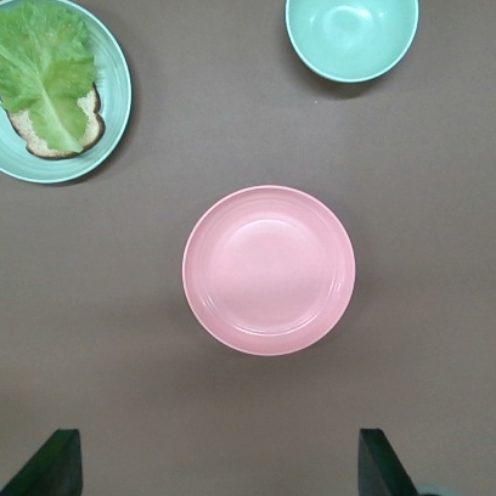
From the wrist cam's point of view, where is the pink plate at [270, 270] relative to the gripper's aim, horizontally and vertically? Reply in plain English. 3.3 centimetres to the right and 1.7 centimetres up to line up with the pink plate.
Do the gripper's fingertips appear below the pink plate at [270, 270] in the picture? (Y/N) Y.
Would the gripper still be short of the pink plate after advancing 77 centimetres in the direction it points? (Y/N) N
